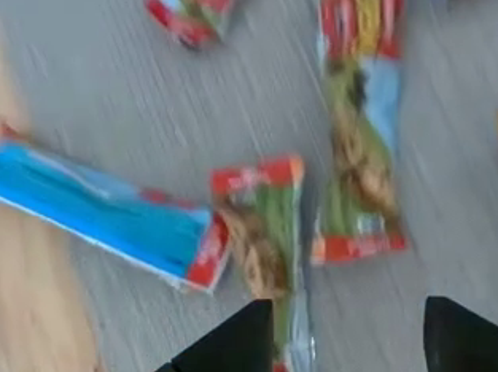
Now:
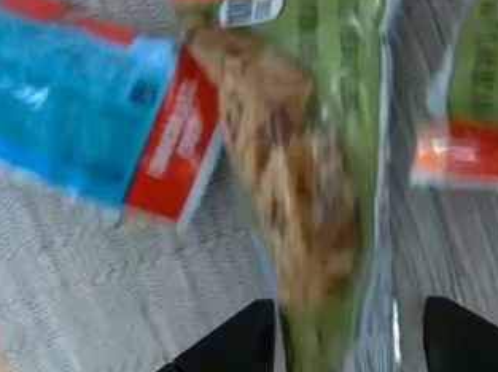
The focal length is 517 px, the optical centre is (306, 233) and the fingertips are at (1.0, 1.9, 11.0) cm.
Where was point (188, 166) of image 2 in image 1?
[214, 260]
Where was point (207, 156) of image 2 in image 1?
[223, 257]
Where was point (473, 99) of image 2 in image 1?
[328, 225]
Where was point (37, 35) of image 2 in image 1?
[154, 208]
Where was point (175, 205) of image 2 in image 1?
[207, 279]
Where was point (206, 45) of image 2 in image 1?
[224, 209]
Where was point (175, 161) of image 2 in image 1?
[209, 258]
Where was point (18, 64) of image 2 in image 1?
[146, 218]
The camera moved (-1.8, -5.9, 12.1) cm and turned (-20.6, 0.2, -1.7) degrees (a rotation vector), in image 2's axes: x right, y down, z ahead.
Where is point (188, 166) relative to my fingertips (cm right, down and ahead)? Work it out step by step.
Match in image 1: (214, 260)
Lens distortion: small
With the camera's turn undone = (214, 260) rotated by (20.6, -0.2, 1.7) degrees = (210, 66)
Parallax in y = 66 − 166 = -100 px
Pixels from centre = 66 − 233 = -167 px
Depth = (focal length × move down − pixels from centre × move ahead) ÷ parallax = (517 × (-5.9) − (-167) × 12.1) ÷ (-100) = (-3050.3 − (-2020.7)) ÷ (-100) = -1029.6 ÷ (-100) = 10.3 cm
Right of the camera = (x − centre x) × depth ÷ focal length = (188 − 306) × 10.3 ÷ 517 = -2.4 cm
Down from the camera = (y − centre y) × depth ÷ focal length = (166 − 233) × 10.3 ÷ 517 = -1.3 cm
From the fingertips = (right, down, depth) − fingertips = (-2.4, -1.3, 10.3) − (1.0, 1.9, 11.0) = (-3.4, -3.2, -0.7) cm
Would closing now pinch that exact spot? no
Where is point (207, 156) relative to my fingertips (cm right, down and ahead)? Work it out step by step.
Match in image 1: (223, 257)
Lens distortion: small
With the camera's turn undone = (223, 257) rotated by (20.6, -0.2, 1.7) degrees = (219, 63)
Parallax in y = 63 − 156 = -93 px
Pixels from centre = 63 − 233 = -170 px
Depth = (focal length × move down − pixels from centre × move ahead) ÷ parallax = (517 × (-5.9) − (-170) × 12.1) ÷ (-93) = (-3050.3 − (-2057)) ÷ (-93) = -993.3 ÷ (-93) = 10.7 cm
Right of the camera = (x − centre x) × depth ÷ focal length = (207 − 306) × 10.7 ÷ 517 = -2.0 cm
Down from the camera = (y − centre y) × depth ÷ focal length = (156 − 233) × 10.7 ÷ 517 = -1.6 cm
From the fingertips = (right, down, depth) − fingertips = (-2.0, -1.6, 10.7) − (1.0, 1.9, 11.0) = (-3.0, -3.5, -0.3) cm
Would closing now pinch that exact spot? no
